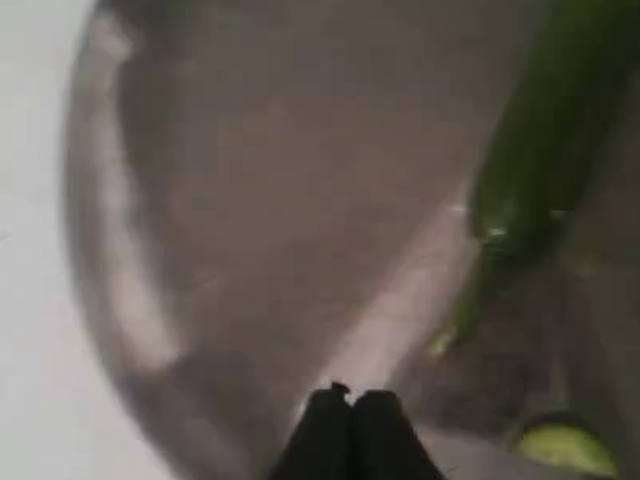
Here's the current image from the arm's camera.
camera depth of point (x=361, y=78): 0.23 metres
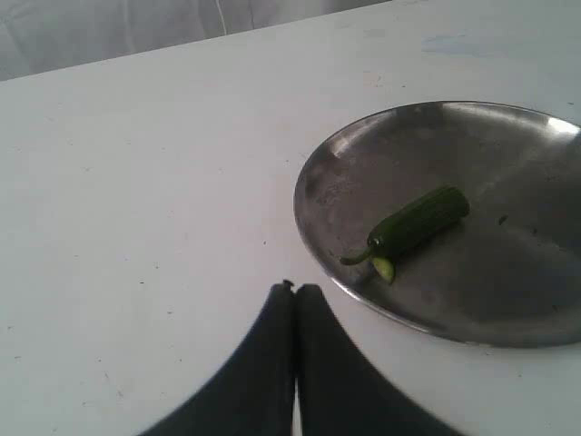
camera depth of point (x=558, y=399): 0.22 metres
